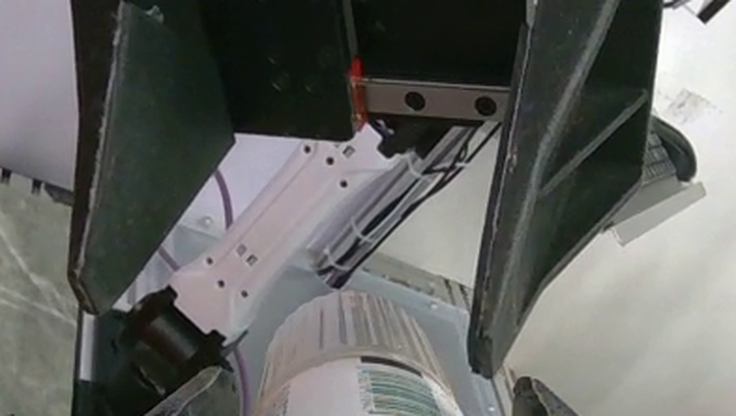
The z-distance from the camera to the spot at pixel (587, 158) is 19.3 cm.
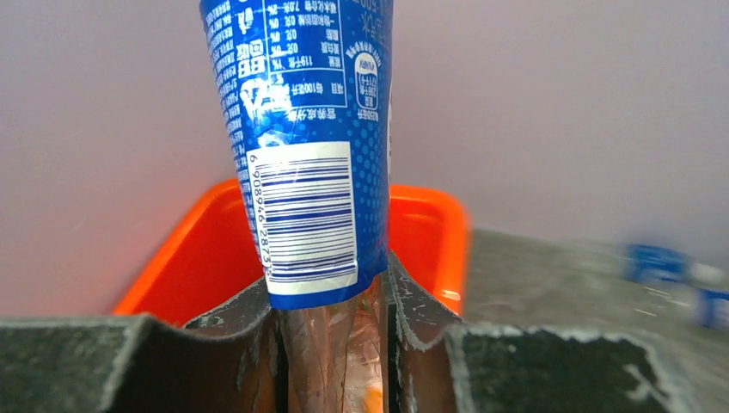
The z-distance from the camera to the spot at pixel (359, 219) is 9.3 cm.
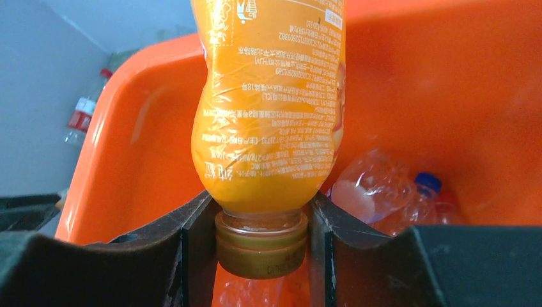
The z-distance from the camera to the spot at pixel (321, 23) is 10.0 cm.
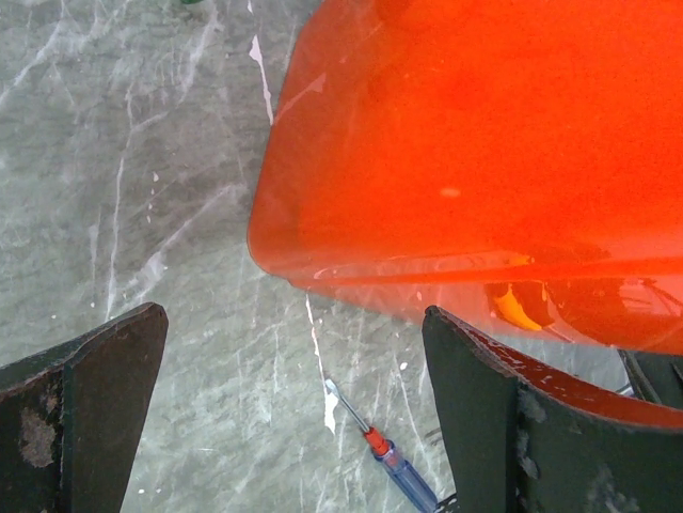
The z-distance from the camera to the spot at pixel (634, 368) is 34.0 cm.
